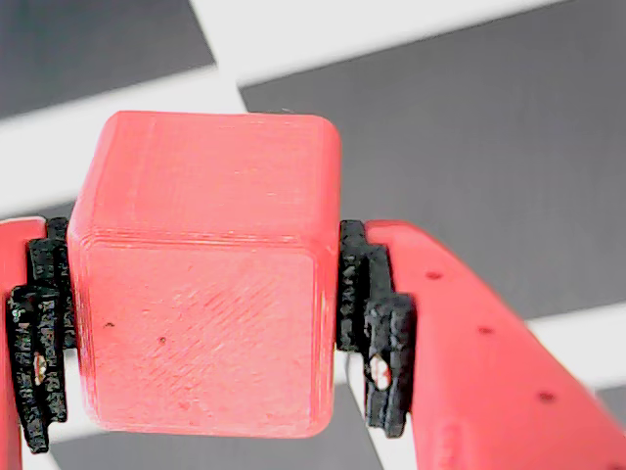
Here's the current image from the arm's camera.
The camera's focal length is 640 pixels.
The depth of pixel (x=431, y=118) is 18.6 cm.
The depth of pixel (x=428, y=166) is 18.9 cm.
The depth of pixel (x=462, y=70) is 18.2 cm.
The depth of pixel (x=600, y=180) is 18.0 cm.
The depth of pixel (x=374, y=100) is 18.7 cm.
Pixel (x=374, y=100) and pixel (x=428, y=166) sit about 2.5 cm from each other.
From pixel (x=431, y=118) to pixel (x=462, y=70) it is 1.6 cm.
